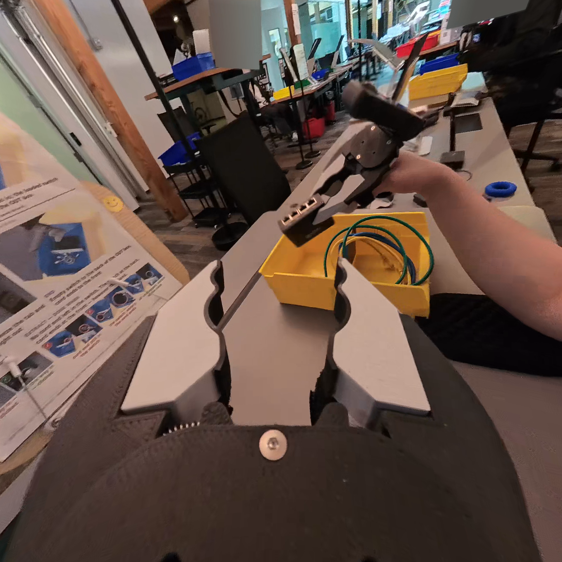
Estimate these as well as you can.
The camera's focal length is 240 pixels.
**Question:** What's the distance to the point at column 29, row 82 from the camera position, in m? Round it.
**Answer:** About 2.66 m from the camera.

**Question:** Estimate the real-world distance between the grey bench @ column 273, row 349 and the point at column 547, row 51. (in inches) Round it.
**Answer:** It's about 79 in.

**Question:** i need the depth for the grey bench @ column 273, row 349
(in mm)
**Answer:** Estimated at 445 mm.

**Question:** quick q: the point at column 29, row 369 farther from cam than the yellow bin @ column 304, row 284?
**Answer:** no

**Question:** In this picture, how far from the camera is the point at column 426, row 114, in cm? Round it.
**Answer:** Looks like 128 cm.

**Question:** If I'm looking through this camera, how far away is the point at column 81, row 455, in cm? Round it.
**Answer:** It's 5 cm away.

